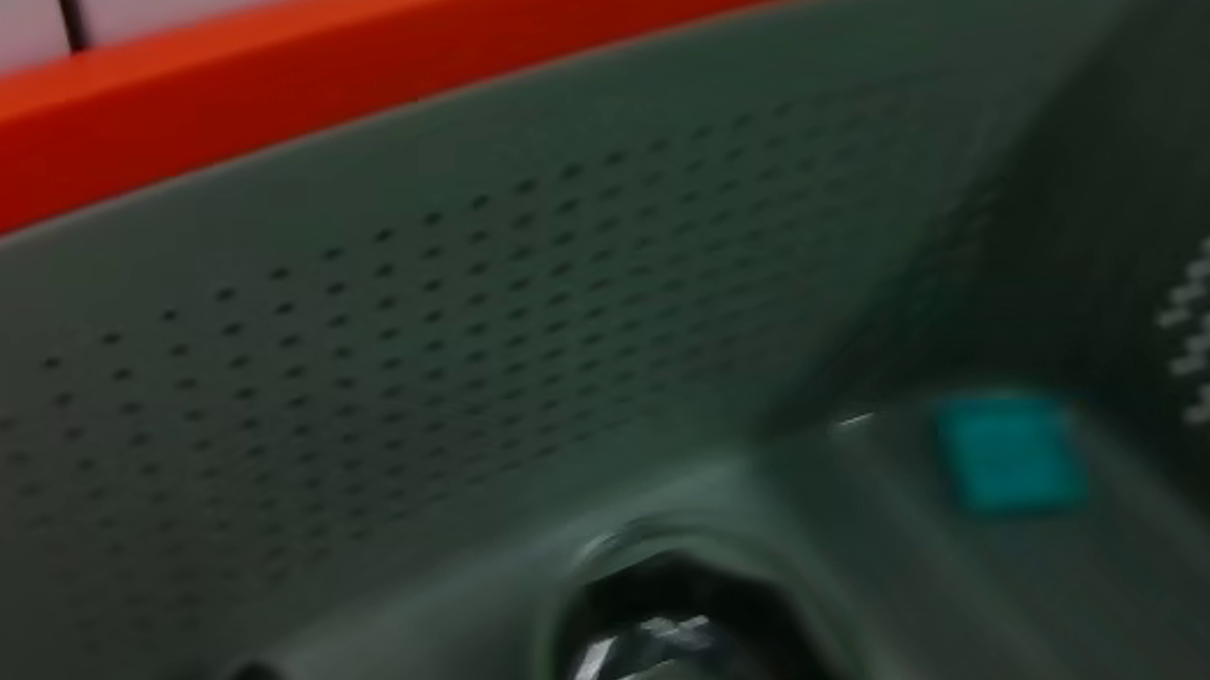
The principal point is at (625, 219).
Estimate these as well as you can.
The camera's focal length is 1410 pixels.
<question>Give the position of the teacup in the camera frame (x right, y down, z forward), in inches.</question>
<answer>(0.6, 4.3, 13.4)</answer>
